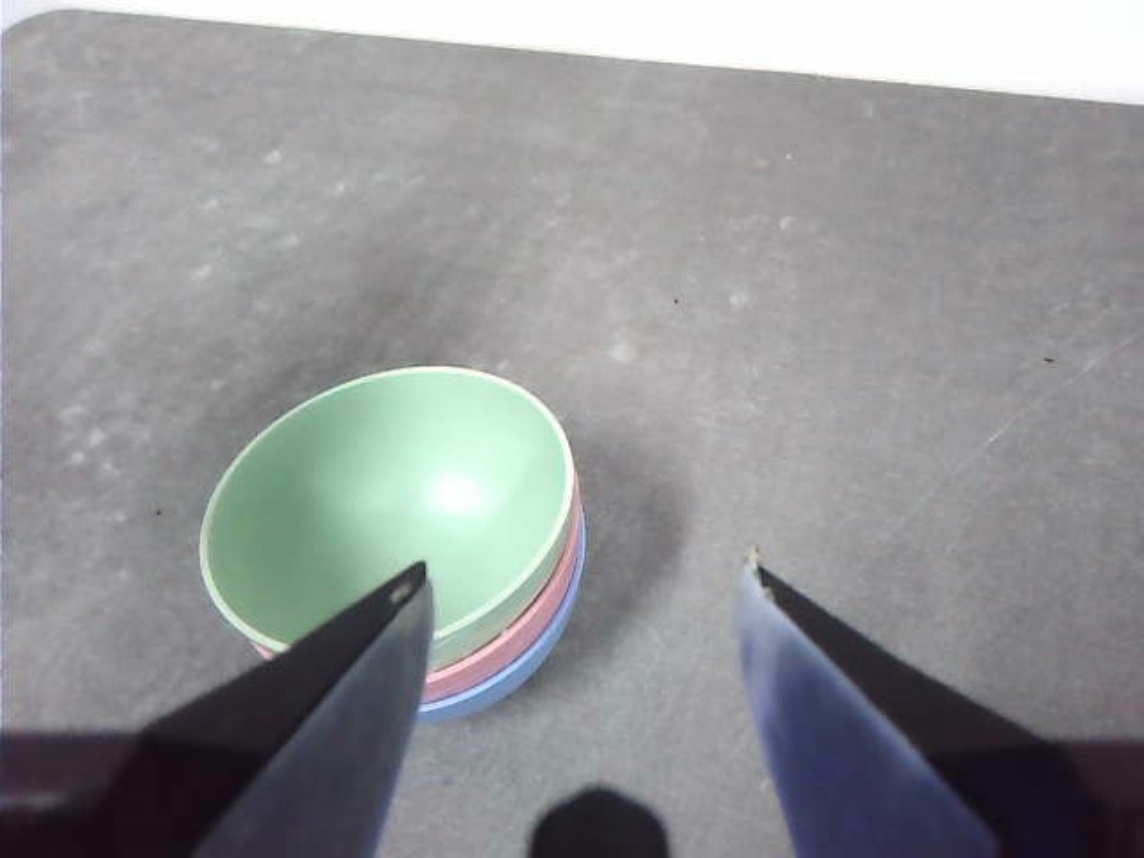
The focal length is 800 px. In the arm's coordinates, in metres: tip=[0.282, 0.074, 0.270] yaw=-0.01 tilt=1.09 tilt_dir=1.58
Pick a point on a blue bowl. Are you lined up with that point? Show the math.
Blue bowl: pixel (503, 683)
Going straight down, the gripper lands: below the image
Offset right in the image ≈ -0.041 m
Offset up in the image ≈ 0.070 m
Image right, in the arm's axes = (cos(yaw), sin(yaw)) = (cos(-0.01), sin(-0.01)) = (1.000, -0.010)
Image up, in the arm's axes = (-sin(yaw), cos(yaw)) = (0.010, 1.000)
Move = offset right · image right + offset up · image up = -0.041 · (1.000, -0.010) + 0.070 · (0.010, 1.000) = (-0.040, 0.070) m
New position = tip + move = (0.282, 0.074) + (-0.040, 0.070) = (0.242, 0.144) m
Length of the move = √((-0.040)² + 0.070²) = 0.081 m
Lined up (within 0.02 m)? 0.081 ≥ 0.02, so no
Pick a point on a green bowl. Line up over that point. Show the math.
Green bowl: pixel (438, 465)
Going straight down, the gripper lands: below the image
Offset right in the image ≈ -0.082 m
Offset up in the image ≈ 0.184 m
Image right, in the arm's axes = (cos(yaw), sin(yaw)) = (cos(-0.01), sin(-0.01)) = (1.000, -0.010)
Image up, in the arm's axes = (-sin(yaw), cos(yaw)) = (0.010, 1.000)
Move = offset right · image right + offset up · image up = -0.082 · (1.000, -0.010) + 0.184 · (0.010, 1.000) = (-0.080, 0.185) m
New position = tip + move = (0.282, 0.074) + (-0.080, 0.185) = (0.202, 0.259) m
Length of the move = √((-0.080)² + 0.185²) = 0.202 m
Lined up before the move (within 0.02 m)? 0.202 ≥ 0.02, so no
